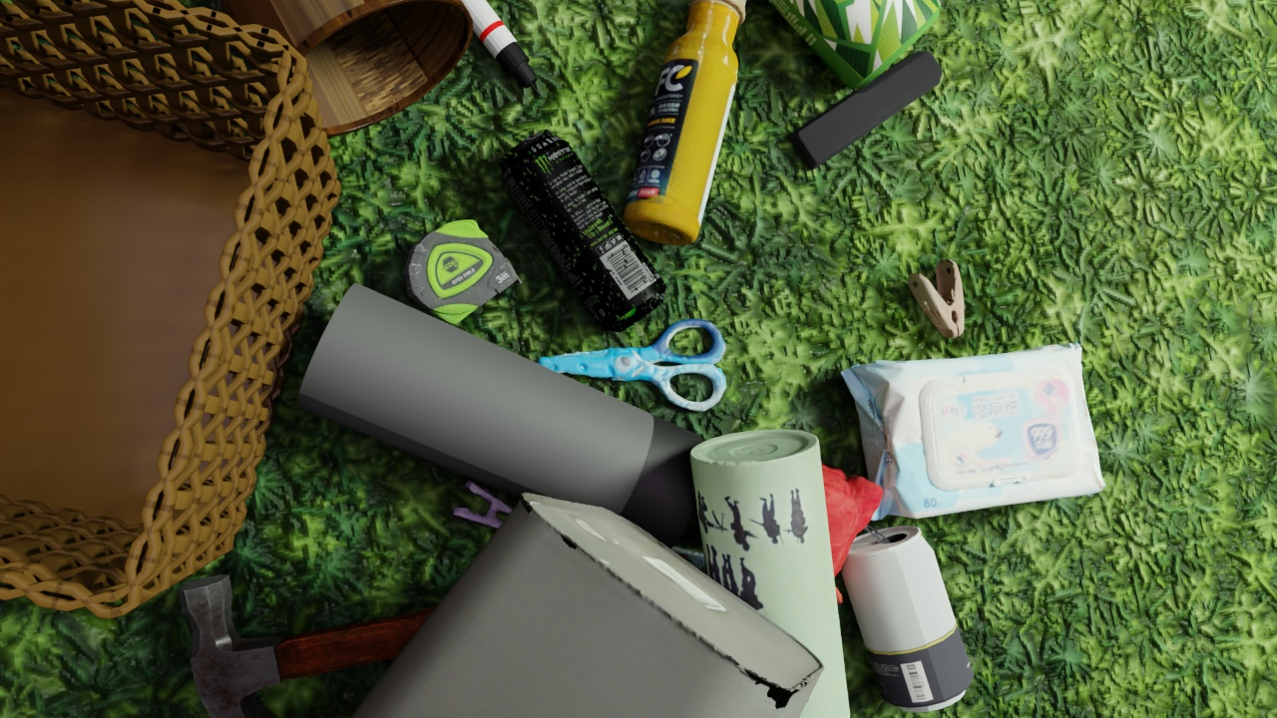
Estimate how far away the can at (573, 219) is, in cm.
60.9
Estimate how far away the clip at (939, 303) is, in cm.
68.5
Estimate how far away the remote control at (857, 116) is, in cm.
68.9
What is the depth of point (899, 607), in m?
0.604
